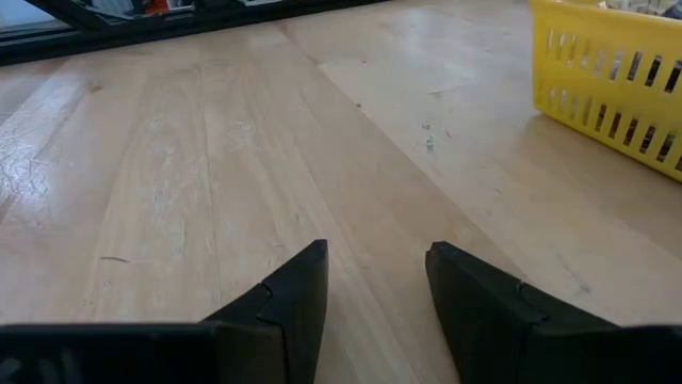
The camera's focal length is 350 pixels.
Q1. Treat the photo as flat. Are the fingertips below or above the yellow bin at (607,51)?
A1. Below.

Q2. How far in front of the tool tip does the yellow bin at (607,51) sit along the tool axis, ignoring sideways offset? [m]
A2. Around 0.059 meters.

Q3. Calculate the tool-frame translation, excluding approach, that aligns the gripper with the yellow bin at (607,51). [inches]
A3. Right: 3.9 inches, then up: 2.4 inches.

